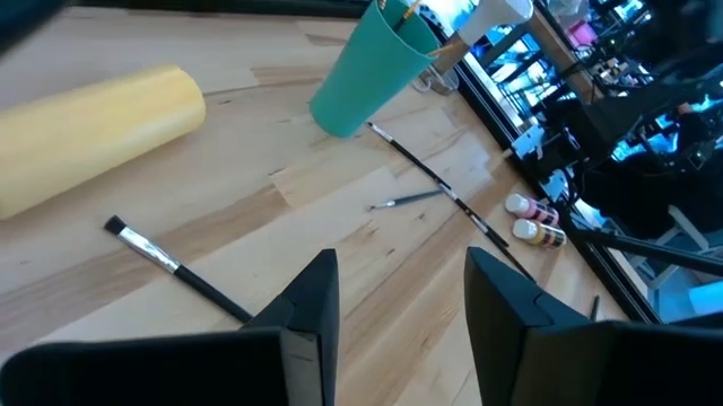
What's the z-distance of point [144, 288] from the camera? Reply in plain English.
The scene depth at point [144, 288] is 22 centimeters.
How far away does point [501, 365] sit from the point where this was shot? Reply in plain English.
Point [501, 365] has a depth from the camera of 7 centimeters.
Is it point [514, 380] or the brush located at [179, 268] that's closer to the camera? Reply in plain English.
Out of point [514, 380] and the brush located at [179, 268], closest to the camera is point [514, 380].
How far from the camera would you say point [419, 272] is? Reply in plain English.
The camera sees point [419, 272] at a depth of 38 centimeters.
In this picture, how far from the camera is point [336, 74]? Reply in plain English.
The camera sees point [336, 74] at a depth of 36 centimeters.
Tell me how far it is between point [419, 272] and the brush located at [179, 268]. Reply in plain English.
The straight-line distance between point [419, 272] and the brush located at [179, 268] is 23 centimeters.
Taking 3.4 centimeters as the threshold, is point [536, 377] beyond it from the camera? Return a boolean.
true
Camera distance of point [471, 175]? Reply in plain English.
The camera sees point [471, 175] at a depth of 54 centimeters.
